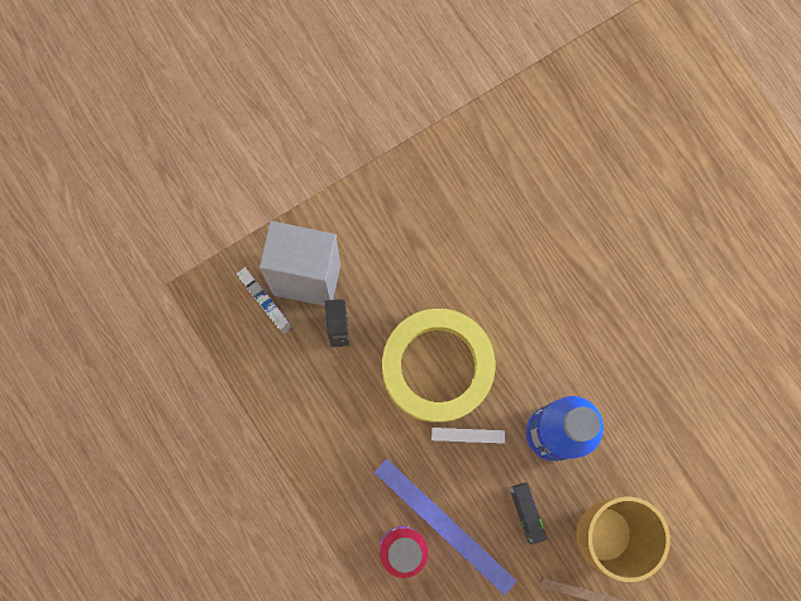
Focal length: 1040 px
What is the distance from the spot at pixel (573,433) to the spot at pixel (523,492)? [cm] 12.8
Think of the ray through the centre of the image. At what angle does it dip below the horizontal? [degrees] 80
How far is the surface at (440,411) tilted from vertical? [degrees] 90
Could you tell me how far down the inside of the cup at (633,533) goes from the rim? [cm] 10.1
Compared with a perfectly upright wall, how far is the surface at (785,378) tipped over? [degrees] 90
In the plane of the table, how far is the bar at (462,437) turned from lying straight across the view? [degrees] 3
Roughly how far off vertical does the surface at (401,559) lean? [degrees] 90
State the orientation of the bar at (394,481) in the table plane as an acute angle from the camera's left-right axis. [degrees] 43
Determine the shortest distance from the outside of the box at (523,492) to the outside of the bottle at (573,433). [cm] 3.1
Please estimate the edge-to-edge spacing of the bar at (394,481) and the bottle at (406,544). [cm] 1.3
